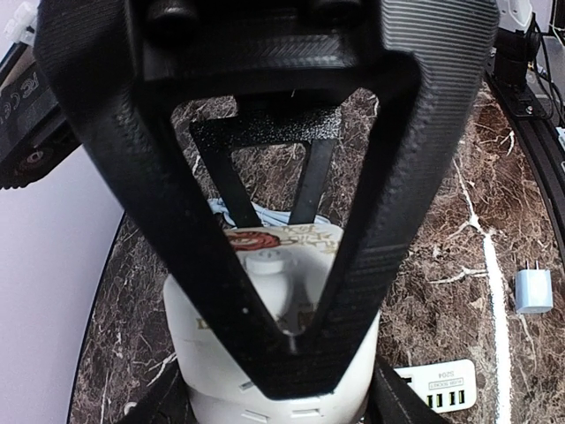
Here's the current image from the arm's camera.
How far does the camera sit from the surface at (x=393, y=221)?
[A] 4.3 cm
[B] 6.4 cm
[A]
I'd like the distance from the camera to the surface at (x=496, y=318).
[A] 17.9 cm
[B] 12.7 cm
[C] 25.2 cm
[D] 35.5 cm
[C]
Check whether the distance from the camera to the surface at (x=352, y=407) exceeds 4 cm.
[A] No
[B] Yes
[B]
